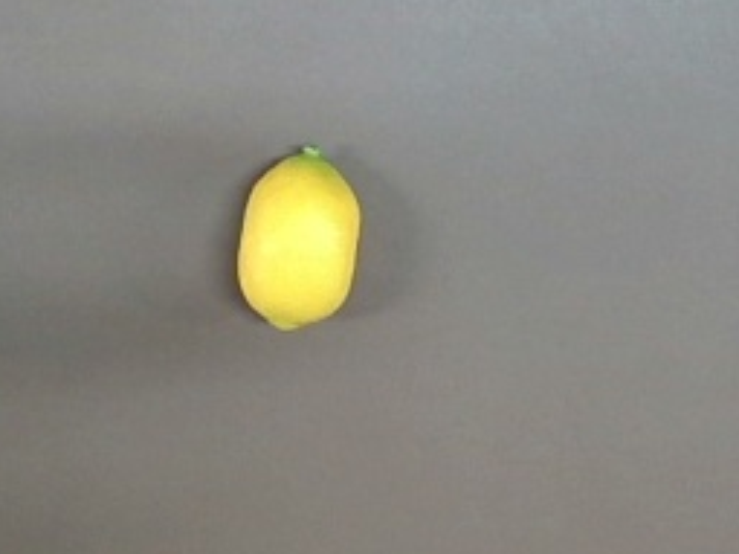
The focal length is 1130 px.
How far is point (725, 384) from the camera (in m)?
0.625
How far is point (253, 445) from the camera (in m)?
0.623
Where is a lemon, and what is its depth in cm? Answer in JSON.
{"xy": [297, 247], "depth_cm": 54.3}
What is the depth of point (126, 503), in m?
0.626
